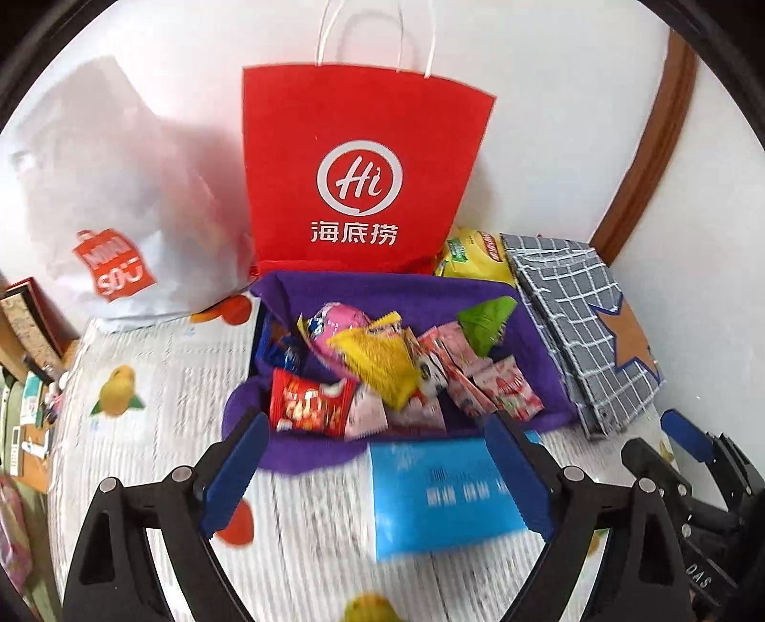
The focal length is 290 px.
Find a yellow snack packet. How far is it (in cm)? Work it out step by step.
Position in the image: (376, 353)
Edge pixels: (362, 327), (392, 407)
Size in the image = √((392 - 362)² + (407 - 327)²) = 85 px
True size ≈ 7.1 cm
Distance from the camera = focal length · true size / size in the image = 290 · 7.1 / 85 = 24.2 cm
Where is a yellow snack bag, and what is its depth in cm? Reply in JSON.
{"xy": [474, 253], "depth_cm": 40.1}
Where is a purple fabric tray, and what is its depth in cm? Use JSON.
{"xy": [426, 301], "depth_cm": 37.2}
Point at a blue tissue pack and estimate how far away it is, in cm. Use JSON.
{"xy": [442, 495], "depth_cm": 18.1}
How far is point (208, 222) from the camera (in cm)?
26.4
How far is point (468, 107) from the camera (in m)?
0.20
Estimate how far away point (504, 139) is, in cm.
33.8
